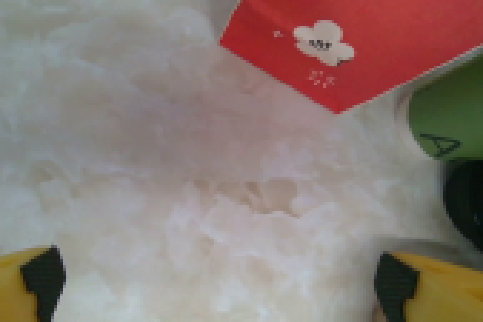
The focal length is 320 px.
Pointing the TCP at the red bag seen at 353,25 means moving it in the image up.
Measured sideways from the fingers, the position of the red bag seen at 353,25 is 6.8 cm to the right.
